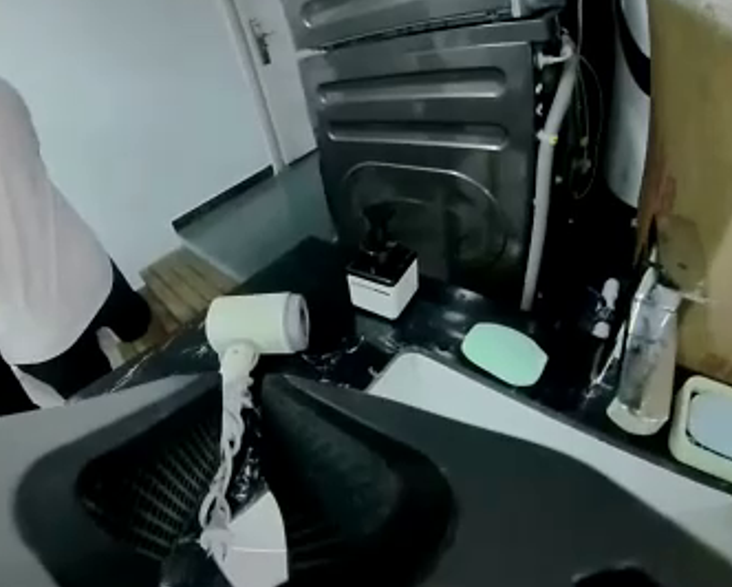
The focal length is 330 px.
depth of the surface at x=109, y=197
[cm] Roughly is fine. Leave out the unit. 153
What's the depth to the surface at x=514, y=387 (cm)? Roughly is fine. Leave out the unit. 36
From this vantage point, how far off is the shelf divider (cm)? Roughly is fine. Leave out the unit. no shelf divider in this image
